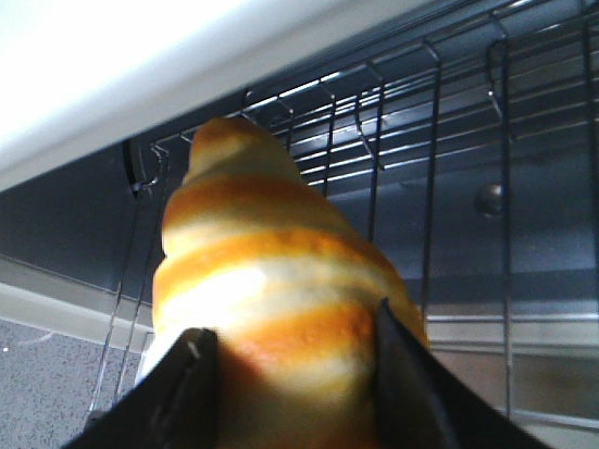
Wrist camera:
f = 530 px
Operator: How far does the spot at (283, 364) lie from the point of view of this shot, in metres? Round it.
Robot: 0.10 m.
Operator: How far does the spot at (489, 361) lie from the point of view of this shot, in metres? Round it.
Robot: 0.19 m.
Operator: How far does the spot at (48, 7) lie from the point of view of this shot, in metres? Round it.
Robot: 0.07 m.
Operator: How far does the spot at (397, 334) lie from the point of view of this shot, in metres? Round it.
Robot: 0.10 m.
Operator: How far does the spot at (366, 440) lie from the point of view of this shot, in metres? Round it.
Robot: 0.10 m.
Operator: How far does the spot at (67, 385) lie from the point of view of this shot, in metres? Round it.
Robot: 0.42 m.
